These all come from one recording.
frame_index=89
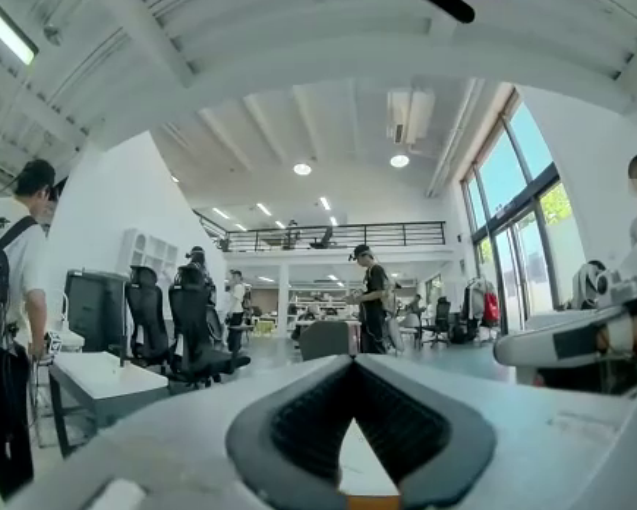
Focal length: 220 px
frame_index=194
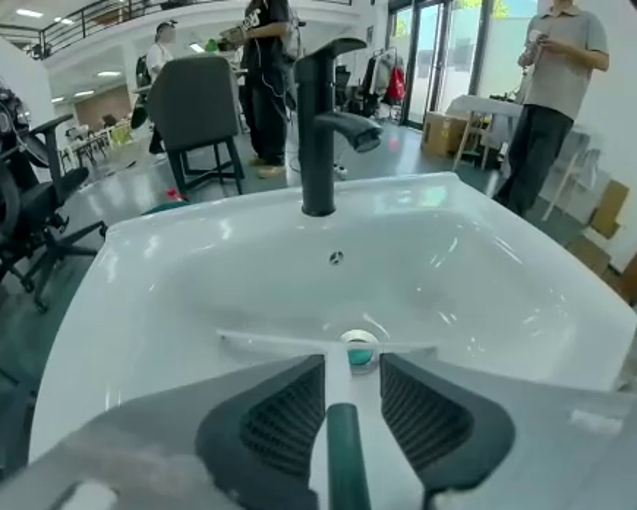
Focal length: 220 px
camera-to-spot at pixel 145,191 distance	1.56 metres
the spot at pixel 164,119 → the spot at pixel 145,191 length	1.10 metres
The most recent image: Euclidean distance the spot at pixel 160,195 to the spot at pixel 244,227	1.66 metres
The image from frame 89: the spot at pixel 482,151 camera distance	3.71 metres
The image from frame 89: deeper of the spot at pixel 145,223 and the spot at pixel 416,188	The spot at pixel 416,188
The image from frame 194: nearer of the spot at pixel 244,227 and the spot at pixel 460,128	The spot at pixel 244,227
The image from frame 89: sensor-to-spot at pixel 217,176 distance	7.40 metres
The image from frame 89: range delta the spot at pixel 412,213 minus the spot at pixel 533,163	3.66 metres
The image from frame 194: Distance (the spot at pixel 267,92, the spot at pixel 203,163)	1.00 metres
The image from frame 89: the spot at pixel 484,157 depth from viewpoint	3.72 metres
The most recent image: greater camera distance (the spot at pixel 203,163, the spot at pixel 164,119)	The spot at pixel 203,163
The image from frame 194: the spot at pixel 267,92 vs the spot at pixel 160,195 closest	The spot at pixel 267,92
